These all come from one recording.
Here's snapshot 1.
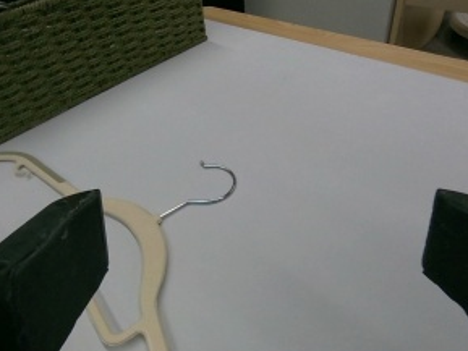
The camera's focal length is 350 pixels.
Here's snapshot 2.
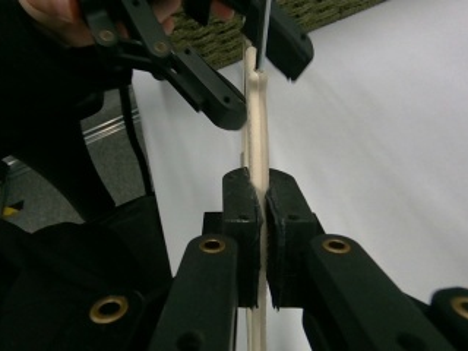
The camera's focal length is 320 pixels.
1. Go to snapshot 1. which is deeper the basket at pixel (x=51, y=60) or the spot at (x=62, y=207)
The basket at pixel (x=51, y=60).
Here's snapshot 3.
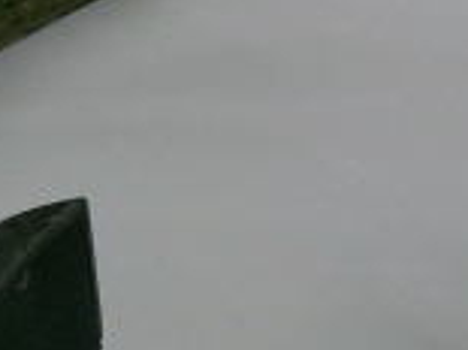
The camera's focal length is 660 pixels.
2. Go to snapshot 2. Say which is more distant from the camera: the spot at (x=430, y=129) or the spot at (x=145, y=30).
The spot at (x=430, y=129).
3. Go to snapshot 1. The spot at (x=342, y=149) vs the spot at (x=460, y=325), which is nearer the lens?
The spot at (x=460, y=325).
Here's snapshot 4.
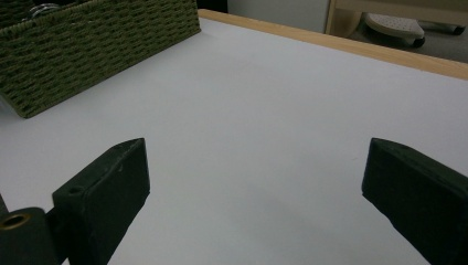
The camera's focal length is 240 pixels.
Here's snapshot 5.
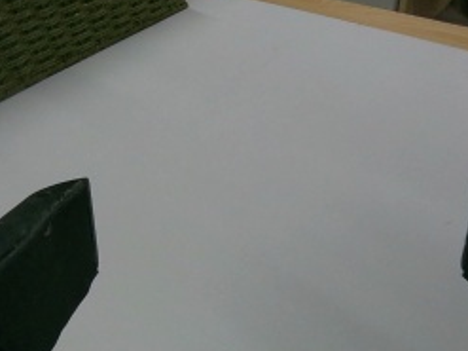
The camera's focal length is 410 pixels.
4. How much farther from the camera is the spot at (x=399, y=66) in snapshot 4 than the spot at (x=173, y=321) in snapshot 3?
10.7 cm.
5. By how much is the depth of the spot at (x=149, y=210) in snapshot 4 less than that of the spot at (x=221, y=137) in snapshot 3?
10.5 cm.
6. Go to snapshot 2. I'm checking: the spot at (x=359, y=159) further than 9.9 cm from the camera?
Yep.
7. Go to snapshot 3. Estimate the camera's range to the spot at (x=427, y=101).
~32.6 cm.
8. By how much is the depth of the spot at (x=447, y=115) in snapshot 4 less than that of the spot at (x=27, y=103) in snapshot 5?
12.8 cm.
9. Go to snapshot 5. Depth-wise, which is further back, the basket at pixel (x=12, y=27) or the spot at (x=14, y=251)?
The basket at pixel (x=12, y=27).
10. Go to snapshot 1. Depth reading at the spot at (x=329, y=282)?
~23.1 cm.
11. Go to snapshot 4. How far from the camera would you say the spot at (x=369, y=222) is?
~20.8 cm.
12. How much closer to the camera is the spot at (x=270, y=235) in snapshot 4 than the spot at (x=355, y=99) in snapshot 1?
17.6 cm.
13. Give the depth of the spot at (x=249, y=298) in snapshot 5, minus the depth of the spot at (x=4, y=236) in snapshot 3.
15.0 cm.
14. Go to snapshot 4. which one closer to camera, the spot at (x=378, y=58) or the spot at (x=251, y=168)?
The spot at (x=251, y=168).
